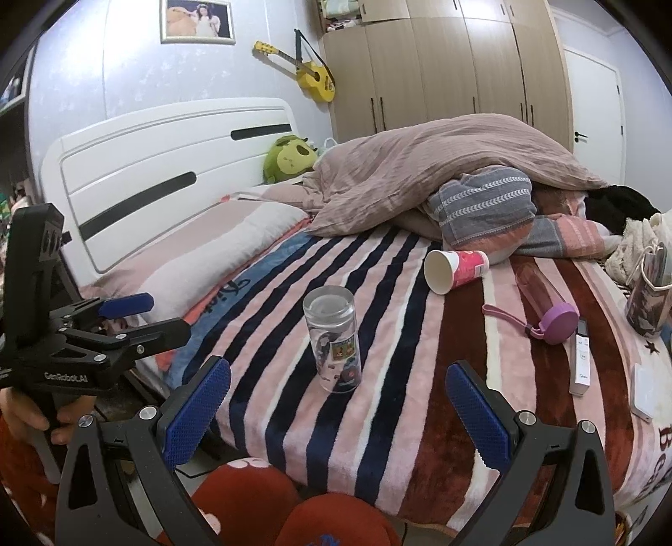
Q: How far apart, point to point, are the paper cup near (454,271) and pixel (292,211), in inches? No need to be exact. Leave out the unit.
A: 24
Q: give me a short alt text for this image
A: Gripper facing cups on a striped bed
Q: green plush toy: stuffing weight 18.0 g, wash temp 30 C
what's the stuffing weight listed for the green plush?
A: 18.0 g
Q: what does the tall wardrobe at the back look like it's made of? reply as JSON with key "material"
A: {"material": "wood"}
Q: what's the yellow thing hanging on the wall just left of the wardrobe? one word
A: Guitar
